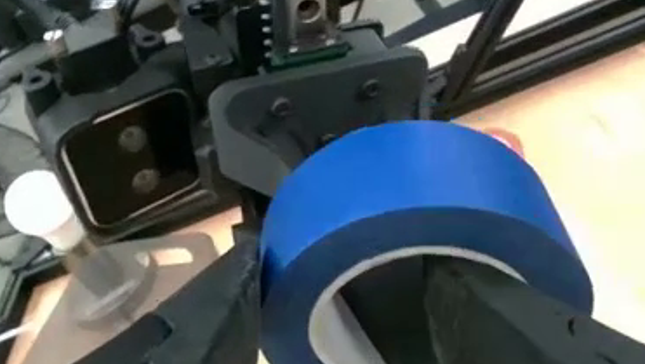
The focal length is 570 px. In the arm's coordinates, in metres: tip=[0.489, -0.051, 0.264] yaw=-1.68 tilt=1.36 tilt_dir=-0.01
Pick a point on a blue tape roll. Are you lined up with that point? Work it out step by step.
Blue tape roll: pixel (416, 188)
Going straight down, the gripper lands at: (360, 299)
Offset right in the picture ~ 0.019 m
Offset up in the picture ~ -0.007 m, ignoring height (the point only appears above the landing spot because of the viewpoint)
Picture right, in the arm's axes = (cos(yaw), sin(yaw)) = (cos(-1.68), sin(-1.68)) = (-0.109, -0.994)
Picture up, in the arm's axes = (-sin(yaw), cos(yaw)) = (0.994, -0.109)
Move = offset right * picture right + offset up * picture up = 0.019 * (-0.109, -0.994) + (-0.007) * (0.994, -0.109) = (-0.009, -0.018) m
Target = tip + move = (0.489, -0.051) + (-0.009, -0.018) = (0.480, -0.069) m
Length of the move = sqrt((-0.009)**2 + (-0.018)**2) = 0.02012 m
Lined up (within 0.02 m)? 0.02012 >= 0.02, so no
